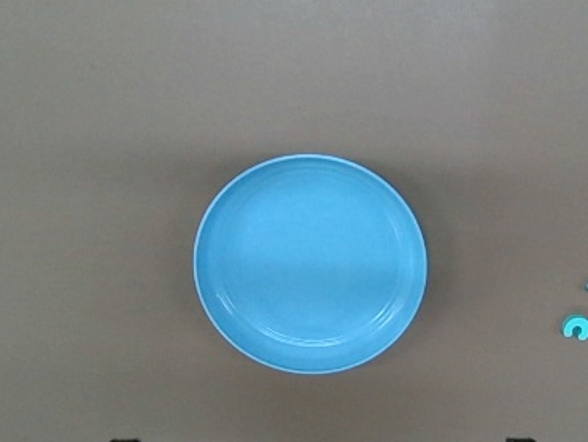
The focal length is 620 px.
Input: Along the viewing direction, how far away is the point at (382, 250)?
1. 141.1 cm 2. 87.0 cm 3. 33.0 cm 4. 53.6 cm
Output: 4
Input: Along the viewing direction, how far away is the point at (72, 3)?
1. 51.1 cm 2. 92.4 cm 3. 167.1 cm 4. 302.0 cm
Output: 1
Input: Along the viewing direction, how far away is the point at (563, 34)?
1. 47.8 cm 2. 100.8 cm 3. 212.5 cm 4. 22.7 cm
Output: 1
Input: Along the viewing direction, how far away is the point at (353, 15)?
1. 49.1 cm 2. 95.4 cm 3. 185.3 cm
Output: 1
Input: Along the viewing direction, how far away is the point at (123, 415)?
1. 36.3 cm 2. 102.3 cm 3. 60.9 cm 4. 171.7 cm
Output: 3
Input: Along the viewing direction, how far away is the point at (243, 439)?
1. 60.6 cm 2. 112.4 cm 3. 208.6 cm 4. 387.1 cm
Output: 1
